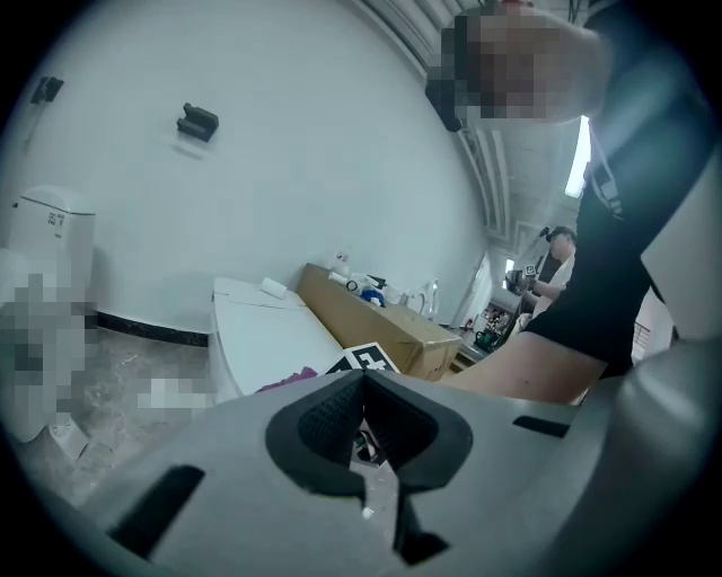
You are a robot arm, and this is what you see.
Prompt: Depth of the surface at (473, 253) from the viewer?
1) 292 cm 2) 189 cm
Response: 1

Prompt: please estimate depth for the surface at (244, 330)
1) 397 cm 2) 41 cm 3) 87 cm 4) 186 cm
Response: 2

Prompt: What's the camera depth reading for the surface at (378, 352)?
1) 13 cm 2) 24 cm
Response: 2

Prompt: How far back from the lens is the surface at (245, 206)?
1) 41 cm 2) 25 cm 3) 67 cm 4) 108 cm
Response: 3

Prompt: Let me know the depth of the surface at (429, 254).
1) 185 cm 2) 102 cm
Response: 1

Prompt: Which lies at a shorter distance from the camera: the surface at (498, 310) or the surface at (369, 283)?
1) the surface at (498, 310) 2) the surface at (369, 283)
Response: 2

